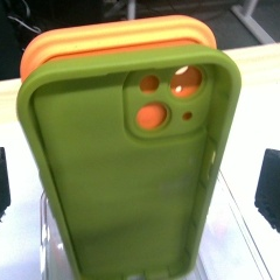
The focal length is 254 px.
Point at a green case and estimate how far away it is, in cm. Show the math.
Pixel: (125, 175)
Edge pixels: (40, 174), (220, 157)
Apparent size = √((220 - 40)² + (174 - 157)²) = 181 px
Actual size ≈ 7.6 cm
Depth = focal length · actual size / apparent size = 254 · 7.6 / 181 = 10.7 cm
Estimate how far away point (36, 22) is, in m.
1.326
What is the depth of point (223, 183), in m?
0.215
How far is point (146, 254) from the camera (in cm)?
15.7
